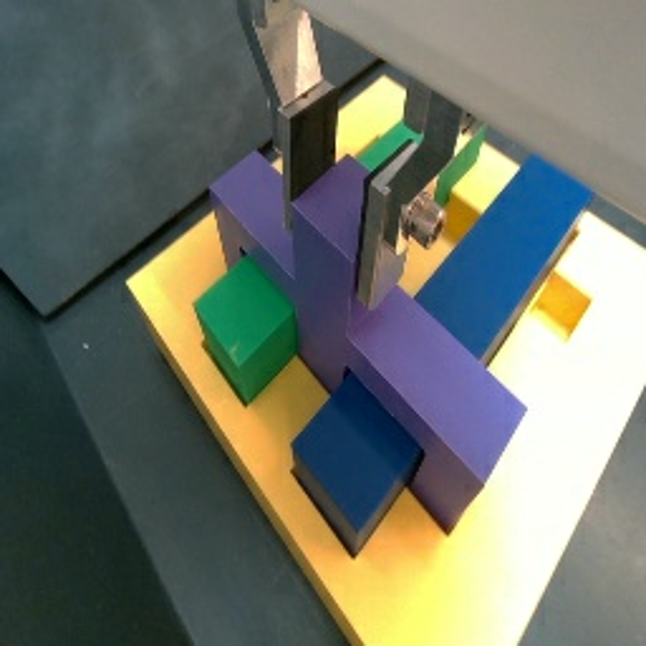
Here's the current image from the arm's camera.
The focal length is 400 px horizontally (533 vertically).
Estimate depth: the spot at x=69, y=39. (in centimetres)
28
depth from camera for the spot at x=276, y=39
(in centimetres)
12
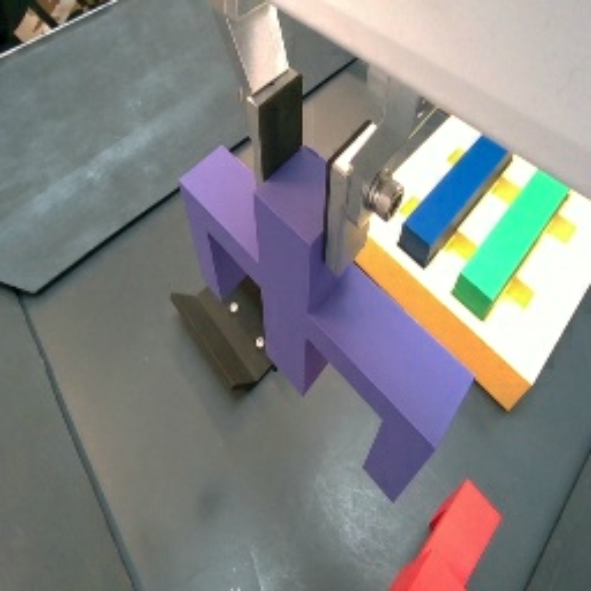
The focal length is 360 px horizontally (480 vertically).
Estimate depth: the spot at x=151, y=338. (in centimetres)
44
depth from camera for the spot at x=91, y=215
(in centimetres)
49
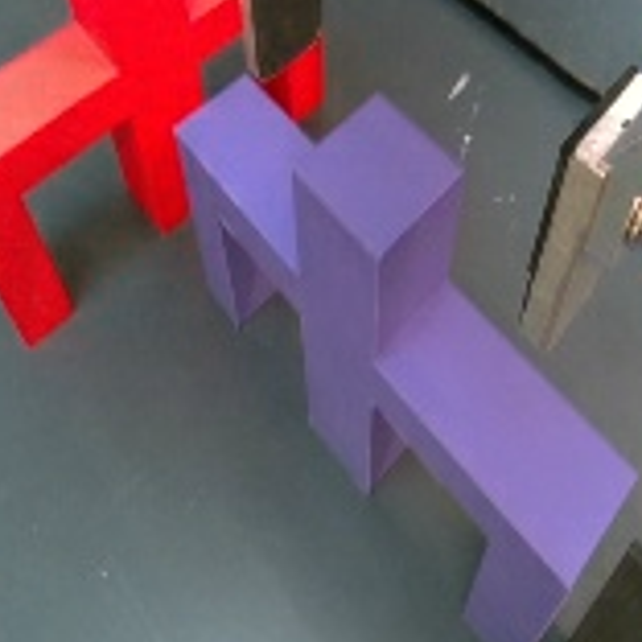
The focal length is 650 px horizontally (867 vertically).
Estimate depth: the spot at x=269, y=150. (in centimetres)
21
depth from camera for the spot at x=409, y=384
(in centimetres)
17
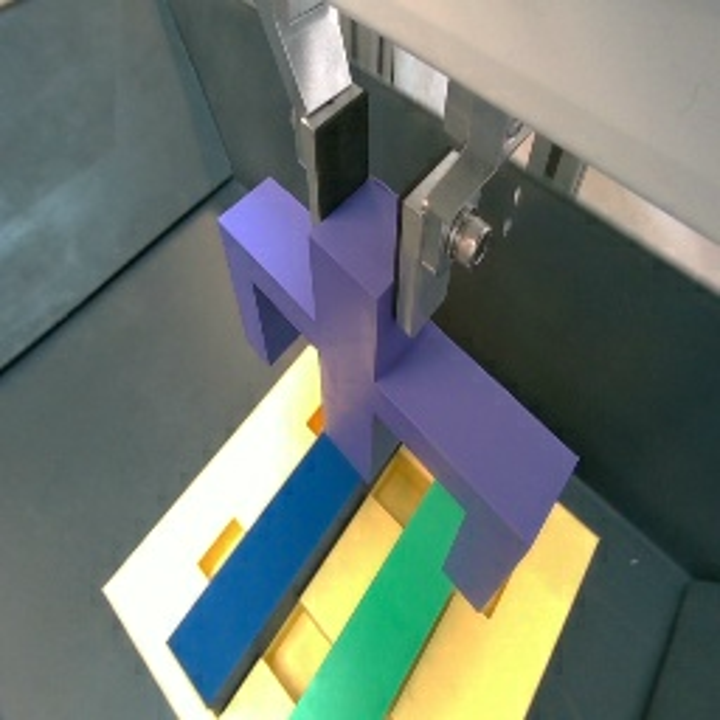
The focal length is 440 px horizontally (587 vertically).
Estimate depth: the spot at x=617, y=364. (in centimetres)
31
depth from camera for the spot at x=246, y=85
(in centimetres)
44
